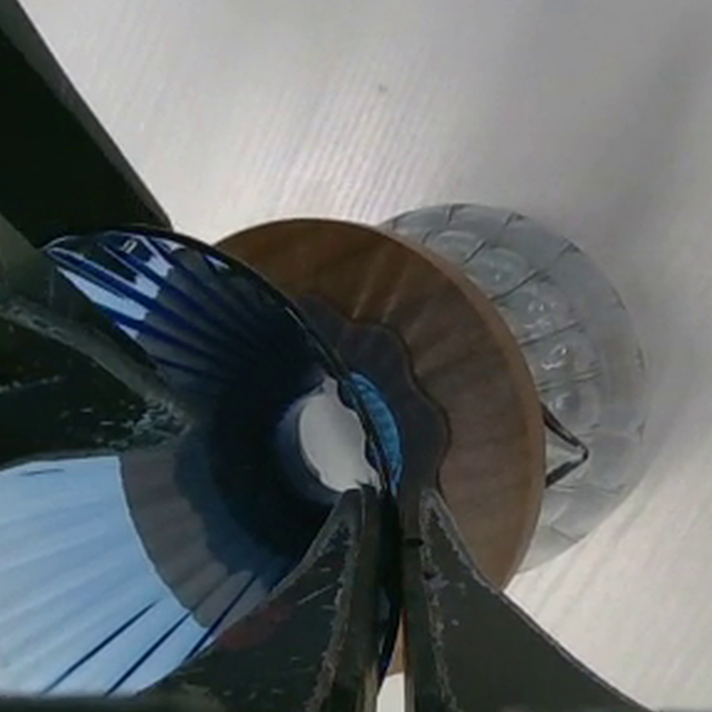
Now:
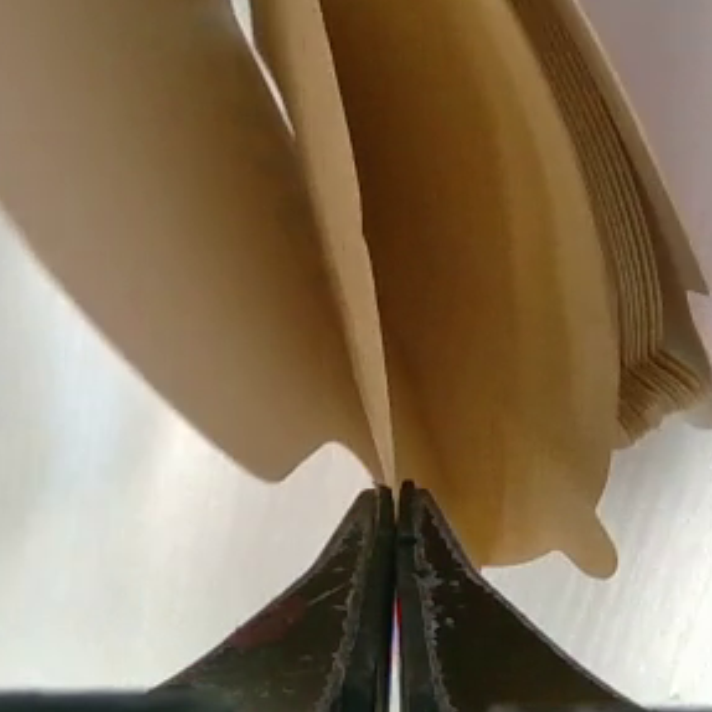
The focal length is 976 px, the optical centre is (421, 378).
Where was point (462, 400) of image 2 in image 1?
out of view
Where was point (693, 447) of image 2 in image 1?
out of view
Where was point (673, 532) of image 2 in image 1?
out of view
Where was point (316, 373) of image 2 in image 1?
out of view
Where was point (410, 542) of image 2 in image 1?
on the gripper
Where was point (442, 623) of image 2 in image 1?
on the gripper
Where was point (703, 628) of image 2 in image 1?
out of view
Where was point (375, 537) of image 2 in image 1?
on the gripper
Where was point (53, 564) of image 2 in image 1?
out of view
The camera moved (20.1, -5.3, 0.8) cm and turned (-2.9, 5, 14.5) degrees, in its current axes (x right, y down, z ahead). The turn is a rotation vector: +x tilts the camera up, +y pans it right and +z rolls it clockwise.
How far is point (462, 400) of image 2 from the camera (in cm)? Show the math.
Same point in image 1: out of view, so can't triangulate
Depth by eye ≈ 17.3 cm
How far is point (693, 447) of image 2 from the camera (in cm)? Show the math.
Same point in image 1: out of view, so can't triangulate
Depth by eye ≈ 21.0 cm
